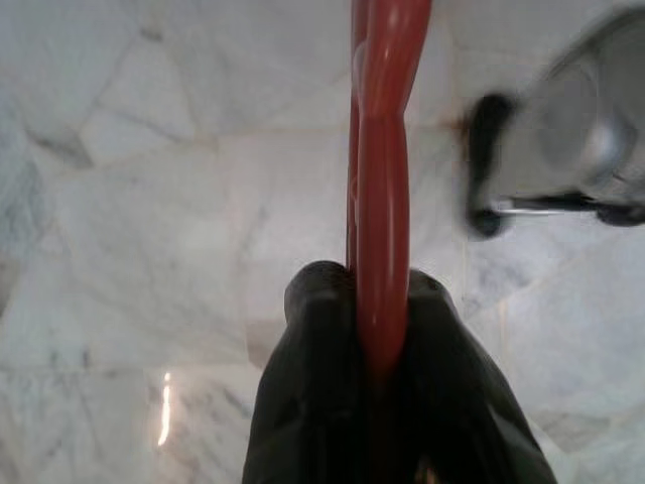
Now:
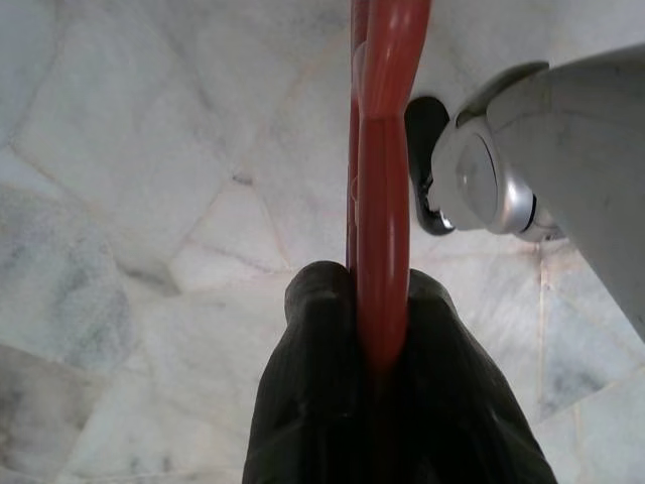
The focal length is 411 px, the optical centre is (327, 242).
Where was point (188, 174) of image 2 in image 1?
[96, 28]
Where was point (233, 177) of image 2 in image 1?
[141, 31]
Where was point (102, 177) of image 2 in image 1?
[5, 29]
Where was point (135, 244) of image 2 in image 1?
[44, 108]
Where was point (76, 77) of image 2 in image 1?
out of view
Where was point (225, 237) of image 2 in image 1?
[135, 101]
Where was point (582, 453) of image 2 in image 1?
[505, 357]
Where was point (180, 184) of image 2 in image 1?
[88, 38]
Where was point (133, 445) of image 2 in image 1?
[52, 337]
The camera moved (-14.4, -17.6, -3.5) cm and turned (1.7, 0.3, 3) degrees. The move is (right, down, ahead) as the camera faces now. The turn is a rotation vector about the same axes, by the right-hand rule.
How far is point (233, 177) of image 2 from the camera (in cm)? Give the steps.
In image 1: (141, 31)
Lens distortion: small
With the camera's turn undone = (141, 31) rotated by (-1.7, -0.3, -3) degrees = (131, 56)
Shift in y = 56 - 177 = -121 px
Pixels from centre = 56 - 242 = -186 px
Depth = (focal length * move down - pixels from centre * move ahead) / shift = (411 * (-17.6) - (-186) * (-3.5)) / (-121) = (-7233.6 - 651) / (-121) = -7884.6 / (-121) = 65.2 cm
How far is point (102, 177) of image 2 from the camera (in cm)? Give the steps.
In image 1: (5, 29)
Lens distortion: small
With the camera's turn undone = (5, 29) rotated by (-1.7, -0.3, -3) degrees = (-4, 60)
Shift in y = 60 - 177 = -117 px
Pixels from centre = 60 - 242 = -182 px
Depth = (focal length * move down - pixels from centre * move ahead) / shift = (411 * (-17.6) - (-182) * (-3.5)) / (-117) = (-7233.6 - 637) / (-117) = -7870.6 / (-117) = 67.3 cm
